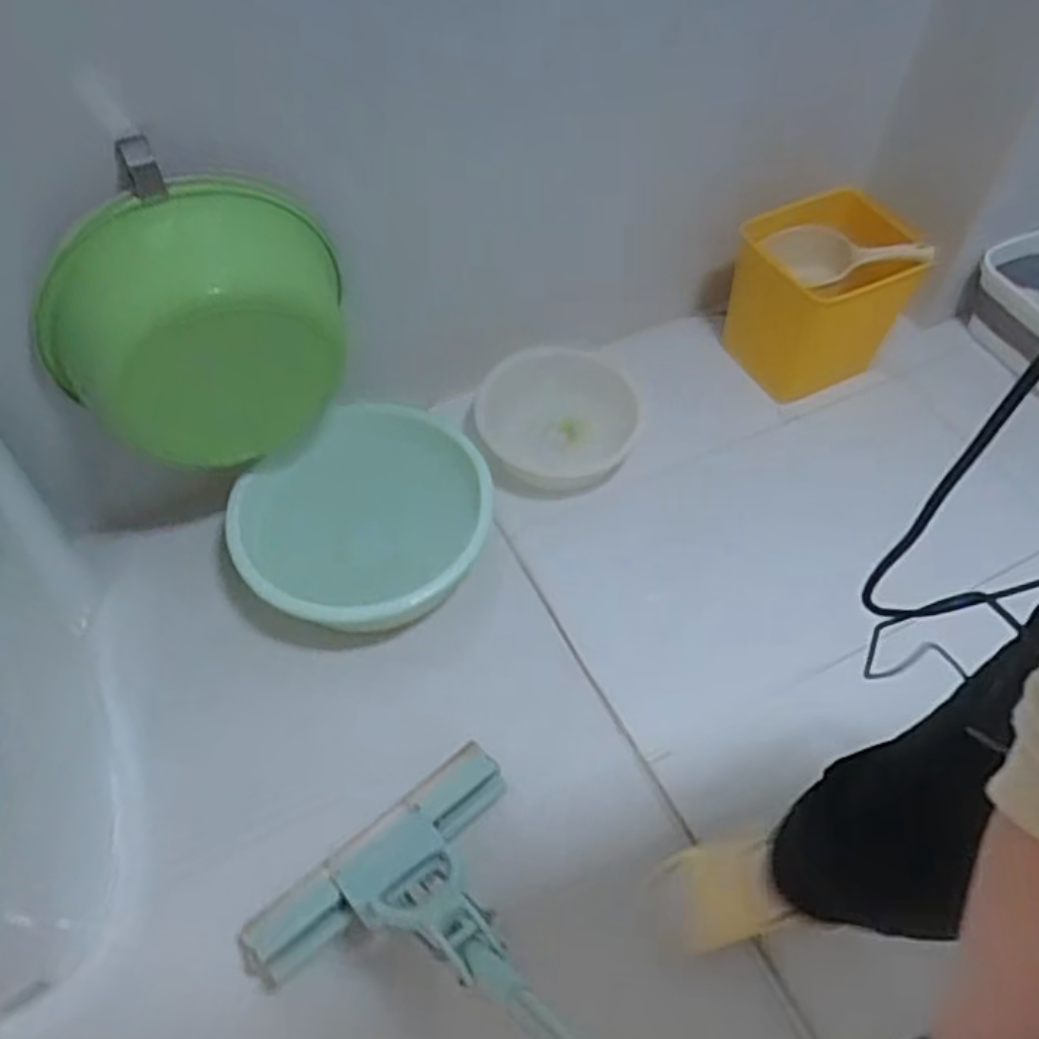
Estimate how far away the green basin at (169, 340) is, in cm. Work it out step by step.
Edge pixels: (32, 323), (345, 323)
Real span ≈ 36.2 cm
Apparent span = 345 - 32 = 313 px
Focal length ≈ 830 px
Distance = focal length * real span / apparent span = 830 * 36.2 / 313 = 96.0 cm
